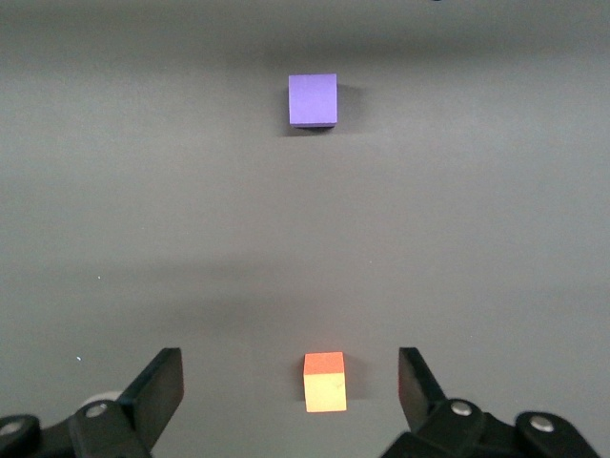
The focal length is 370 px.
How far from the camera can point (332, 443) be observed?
0.628 m

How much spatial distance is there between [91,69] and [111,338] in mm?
420

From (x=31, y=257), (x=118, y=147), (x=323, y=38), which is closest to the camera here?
(x=323, y=38)

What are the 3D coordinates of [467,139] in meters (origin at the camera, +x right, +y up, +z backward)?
(0.230, 0.130, -0.527)

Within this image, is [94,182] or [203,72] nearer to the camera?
[203,72]

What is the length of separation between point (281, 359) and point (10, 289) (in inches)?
18.06

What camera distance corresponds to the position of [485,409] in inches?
23.79

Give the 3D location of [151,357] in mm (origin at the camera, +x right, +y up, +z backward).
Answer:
(-261, -211, -611)

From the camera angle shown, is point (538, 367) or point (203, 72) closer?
point (203, 72)

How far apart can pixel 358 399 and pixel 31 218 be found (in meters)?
0.599

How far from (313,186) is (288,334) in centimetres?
24.0

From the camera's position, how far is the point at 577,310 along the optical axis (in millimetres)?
567

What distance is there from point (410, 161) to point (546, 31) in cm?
24.9

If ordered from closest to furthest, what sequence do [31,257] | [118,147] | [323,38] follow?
[323,38] → [118,147] → [31,257]

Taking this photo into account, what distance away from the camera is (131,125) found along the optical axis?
0.541 metres

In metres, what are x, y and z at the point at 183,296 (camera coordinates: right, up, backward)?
(-0.198, -0.105, -0.588)

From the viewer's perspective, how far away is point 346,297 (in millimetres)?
578

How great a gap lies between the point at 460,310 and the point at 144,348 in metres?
0.516

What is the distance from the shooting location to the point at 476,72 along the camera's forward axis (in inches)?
20.06

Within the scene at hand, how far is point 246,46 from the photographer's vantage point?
1.689 ft

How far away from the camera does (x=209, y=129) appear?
0.538 metres

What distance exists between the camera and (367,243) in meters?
0.561
